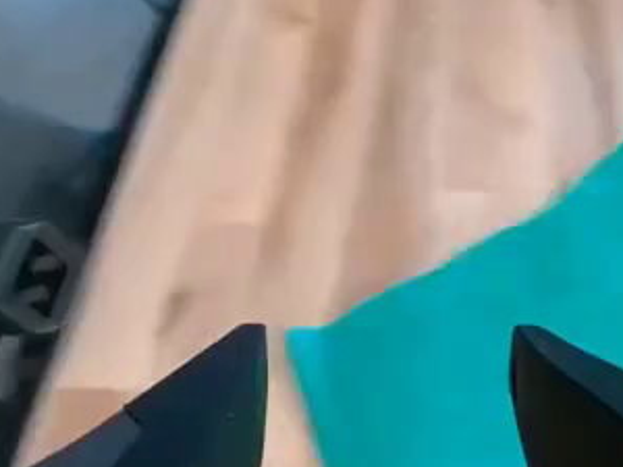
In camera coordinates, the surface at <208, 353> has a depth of 93 mm.
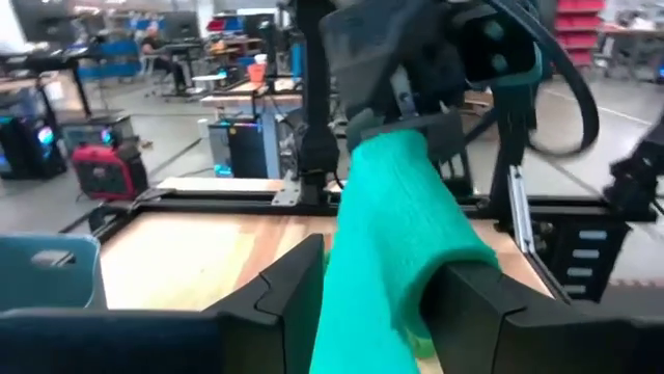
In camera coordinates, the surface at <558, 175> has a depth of 2733 mm.
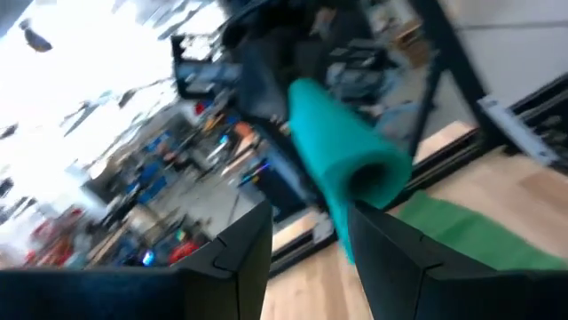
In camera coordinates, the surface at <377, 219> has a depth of 86 mm.
